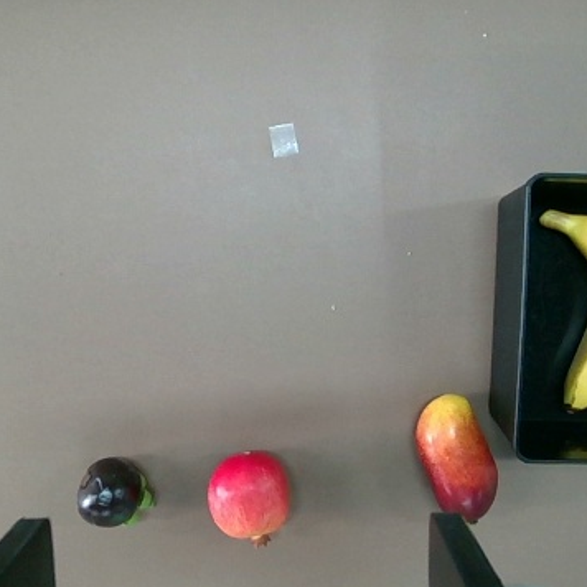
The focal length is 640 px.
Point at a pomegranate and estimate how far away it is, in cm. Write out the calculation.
Pixel: (249, 492)
Edges: (248, 452), (248, 538)
Apparent size = 538 - 452 = 86 px
True size: about 7.5 cm
Depth = focal length * true size / apparent size = 640 * 7.5 / 86 = 55.8 cm
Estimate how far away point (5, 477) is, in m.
0.637
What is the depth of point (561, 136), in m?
0.610
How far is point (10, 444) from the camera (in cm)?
63.4
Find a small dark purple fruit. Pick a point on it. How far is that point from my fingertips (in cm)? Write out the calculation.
Where the fingertips would meet: at (245, 530), depth: about 16.4 cm
Small dark purple fruit: at (112, 488), depth: about 58.4 cm
Ahead = object depth - fingertip depth = 58.4 - 16.4 = 42.0 cm
Right of the fingertips: about -14.8 cm
Down from the fingertips: about 12.1 cm
Straight-line distance = sqrt(ahead^2 + right^2 + down^2) = sqrt(42.0^2 + (-14.8)^2 + 12.1^2) = 46.1 cm
